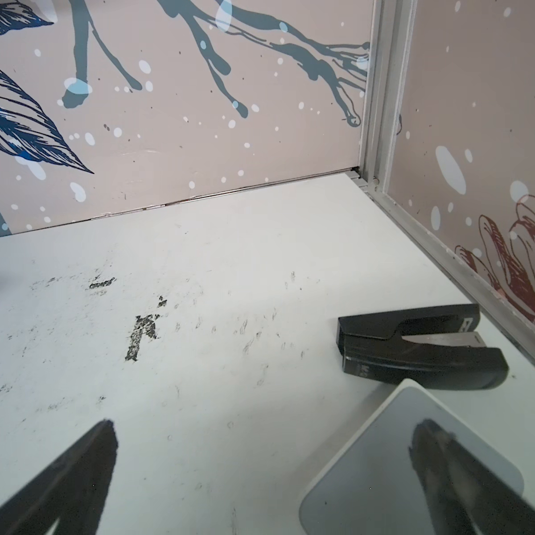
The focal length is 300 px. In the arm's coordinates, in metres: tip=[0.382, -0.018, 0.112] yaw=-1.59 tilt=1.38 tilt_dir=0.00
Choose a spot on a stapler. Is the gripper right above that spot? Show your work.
Stapler: pixel (420, 344)
Spot straight below the gripper: (277, 534)
Gap right in the image ≈ 0.098 m
Gap up in the image ≈ 0.085 m
Image right, in the arm's axes = (cos(yaw), sin(yaw)) = (cos(-1.59), sin(-1.59)) = (-0.019, -1.000)
Image up, in the arm's axes = (-sin(yaw), cos(yaw)) = (1.000, -0.019)
Move = gap right * image right + gap up * image up = 0.098 * (-0.019, -1.000) + 0.085 * (1.000, -0.019) = (0.083, -0.100) m
New position = tip + move = (0.382, -0.018) + (0.083, -0.100) = (0.465, -0.118) m
Length of the move = sqrt(0.083^2 + (-0.100)^2) = 0.130 m
Lined up (within 0.02 m)? 0.130 >= 0.02, so no
